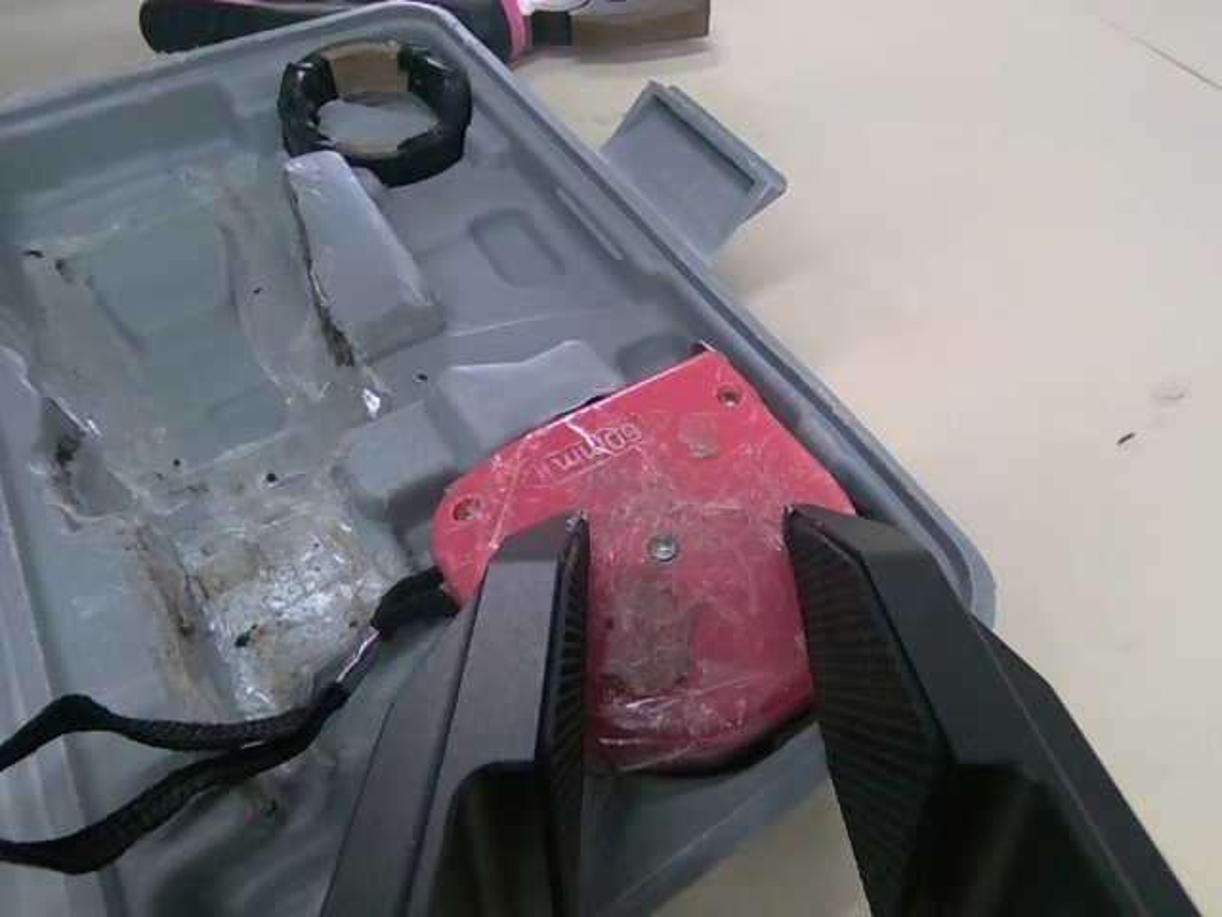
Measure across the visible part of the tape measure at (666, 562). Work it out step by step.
Actual size: about 5.5 cm
Edge pixels: (544, 427), (799, 709)
Size in pixels = sqrt((799 - 544)^2 + (709 - 427)^2) = 380 px
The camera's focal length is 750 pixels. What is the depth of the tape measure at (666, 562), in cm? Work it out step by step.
Depth = focal length * actual size / size in pixels = 750 * 5.5 / 380 = 10.9 cm
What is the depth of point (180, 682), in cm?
10.0
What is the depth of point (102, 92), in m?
0.164
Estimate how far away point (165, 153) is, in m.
0.167
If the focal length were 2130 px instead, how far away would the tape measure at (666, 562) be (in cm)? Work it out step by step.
Depth = focal length * actual size / size in pixels = 2130 * 5.5 / 380 = 30.8 cm
